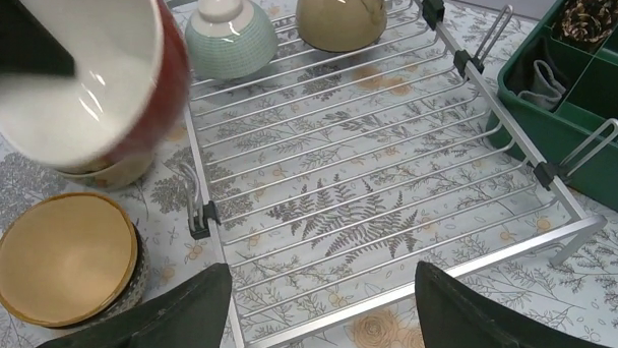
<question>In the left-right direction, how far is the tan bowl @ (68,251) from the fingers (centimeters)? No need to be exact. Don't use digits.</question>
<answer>Twenty-four centimetres to the left</answer>
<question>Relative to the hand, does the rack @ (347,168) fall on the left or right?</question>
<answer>Right</answer>
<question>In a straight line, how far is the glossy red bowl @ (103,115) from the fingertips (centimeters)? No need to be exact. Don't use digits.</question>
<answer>Twenty centimetres</answer>
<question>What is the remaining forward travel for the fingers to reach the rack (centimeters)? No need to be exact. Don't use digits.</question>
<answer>Twenty-five centimetres</answer>
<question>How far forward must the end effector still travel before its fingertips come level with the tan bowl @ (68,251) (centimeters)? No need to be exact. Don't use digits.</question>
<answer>Fourteen centimetres</answer>
